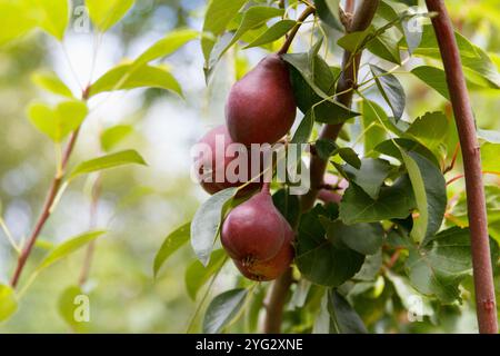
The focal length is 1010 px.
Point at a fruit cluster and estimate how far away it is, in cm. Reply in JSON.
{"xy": [247, 128], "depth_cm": 87.1}
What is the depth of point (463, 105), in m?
0.778
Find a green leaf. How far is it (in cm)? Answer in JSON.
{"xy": [426, 195], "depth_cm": 83.5}
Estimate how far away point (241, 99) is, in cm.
87.8
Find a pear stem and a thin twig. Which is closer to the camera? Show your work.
Pear stem: pixel (296, 30), depth ≈ 89.6 cm
Thin twig: pixel (46, 205), depth ≈ 110.9 cm
Comparison: 89.6 < 110.9
Closer: pear stem
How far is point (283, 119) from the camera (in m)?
0.875
